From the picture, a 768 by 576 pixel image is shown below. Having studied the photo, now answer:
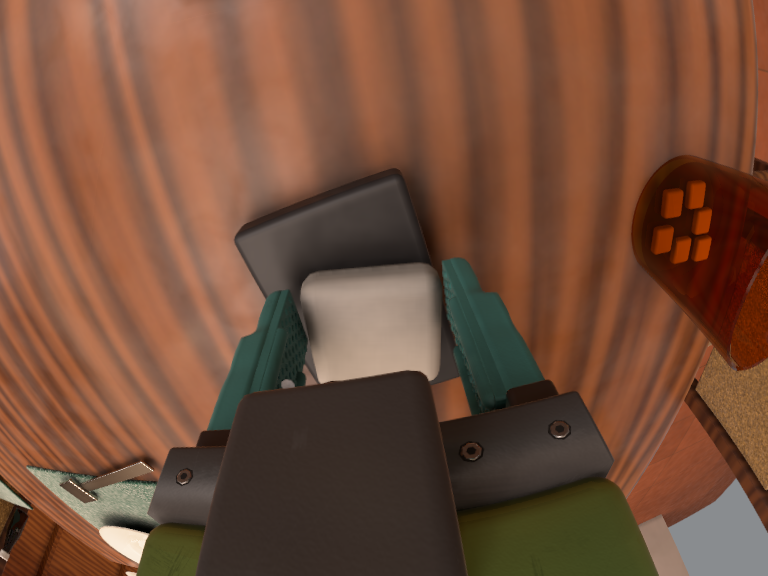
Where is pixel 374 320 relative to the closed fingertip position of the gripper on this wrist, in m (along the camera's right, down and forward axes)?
(0.002, 0.007, -0.005)

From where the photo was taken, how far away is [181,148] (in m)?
0.15

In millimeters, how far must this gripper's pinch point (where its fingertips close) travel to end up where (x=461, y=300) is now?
47

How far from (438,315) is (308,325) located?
0.06 meters

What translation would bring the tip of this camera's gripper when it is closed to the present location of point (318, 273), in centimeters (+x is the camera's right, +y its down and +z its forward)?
(-2.2, -1.2, -0.2)

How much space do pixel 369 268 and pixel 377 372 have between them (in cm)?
4.8

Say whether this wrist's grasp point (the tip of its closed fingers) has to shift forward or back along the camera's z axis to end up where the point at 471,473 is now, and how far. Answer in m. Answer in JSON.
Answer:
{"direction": "back", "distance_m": 0.098}

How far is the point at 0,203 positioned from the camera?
0.14m

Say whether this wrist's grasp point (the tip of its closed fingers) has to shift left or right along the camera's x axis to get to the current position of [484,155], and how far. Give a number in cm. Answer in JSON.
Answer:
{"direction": "right", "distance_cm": 5.1}

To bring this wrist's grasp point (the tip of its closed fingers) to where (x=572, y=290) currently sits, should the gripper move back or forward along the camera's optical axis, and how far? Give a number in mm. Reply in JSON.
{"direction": "forward", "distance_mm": 41}

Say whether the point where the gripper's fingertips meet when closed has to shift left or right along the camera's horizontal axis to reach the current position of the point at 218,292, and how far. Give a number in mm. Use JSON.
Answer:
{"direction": "left", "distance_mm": 83}

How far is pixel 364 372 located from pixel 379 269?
0.05 m

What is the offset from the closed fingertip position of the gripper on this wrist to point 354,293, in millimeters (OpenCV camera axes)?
(-6, -4, -11)

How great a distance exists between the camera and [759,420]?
0.35m

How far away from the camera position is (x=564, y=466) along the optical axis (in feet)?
0.18

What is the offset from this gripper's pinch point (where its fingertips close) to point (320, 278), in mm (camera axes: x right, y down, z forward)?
(-20, -10, -6)

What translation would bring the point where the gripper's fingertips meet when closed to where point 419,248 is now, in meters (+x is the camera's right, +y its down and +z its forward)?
(0.021, -0.023, 0.003)

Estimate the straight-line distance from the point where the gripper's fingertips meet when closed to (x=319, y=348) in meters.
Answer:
0.03

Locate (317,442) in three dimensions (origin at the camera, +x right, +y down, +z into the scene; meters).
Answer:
(-0.009, 0.020, 0.046)

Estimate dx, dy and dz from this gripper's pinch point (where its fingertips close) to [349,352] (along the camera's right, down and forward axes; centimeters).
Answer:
(-0.9, 2.2, 0.3)
